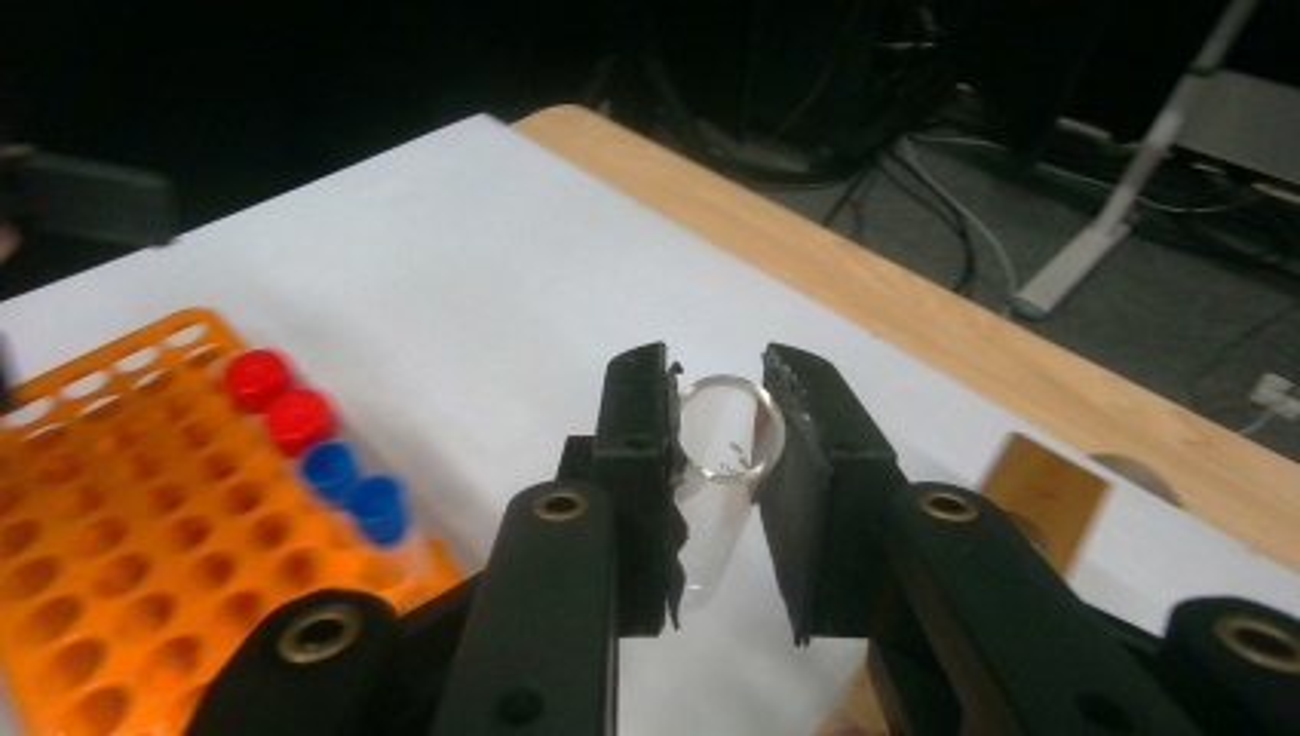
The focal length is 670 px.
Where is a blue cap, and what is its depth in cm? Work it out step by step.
Pixel: (375, 504)
Endpoints: (377, 476), (377, 544)
Size in pixels = 544 − 476 = 68 px
Physical size ≈ 1.9 cm
Distance = focal length × physical size ÷ size in pixels = 670 × 1.9 ÷ 68 = 18.7 cm
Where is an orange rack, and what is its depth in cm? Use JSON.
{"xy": [170, 535], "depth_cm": 25.4}
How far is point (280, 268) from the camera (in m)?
0.441
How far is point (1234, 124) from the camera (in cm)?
124.5
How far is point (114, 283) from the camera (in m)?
0.426
